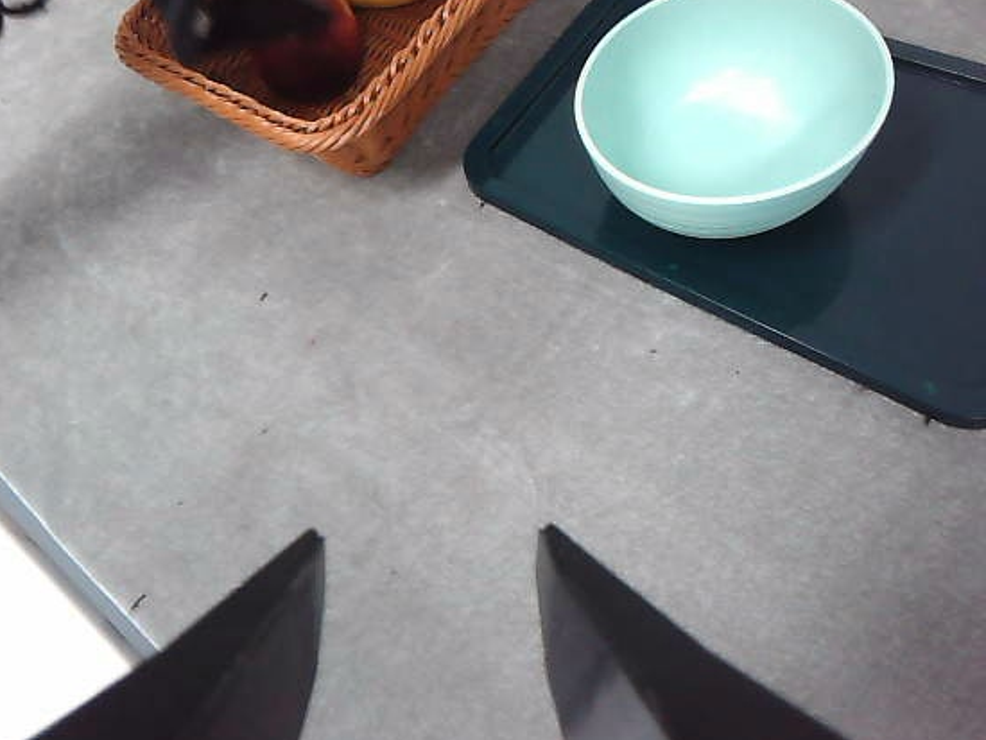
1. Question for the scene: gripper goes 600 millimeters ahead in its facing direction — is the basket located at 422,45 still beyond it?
No.
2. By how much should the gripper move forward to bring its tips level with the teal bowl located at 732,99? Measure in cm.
Roughly 29.1 centimeters ahead of the tips.
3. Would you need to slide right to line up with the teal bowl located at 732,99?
Yes.
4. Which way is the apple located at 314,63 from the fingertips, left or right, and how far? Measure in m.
It comes to 0.059 meters left.
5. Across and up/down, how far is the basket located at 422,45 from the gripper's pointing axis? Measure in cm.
It's 0.2 centimeters left and 7.3 centimeters up in the gripper's frame.
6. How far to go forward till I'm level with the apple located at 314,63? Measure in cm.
35.3 centimeters in the pointing direction.
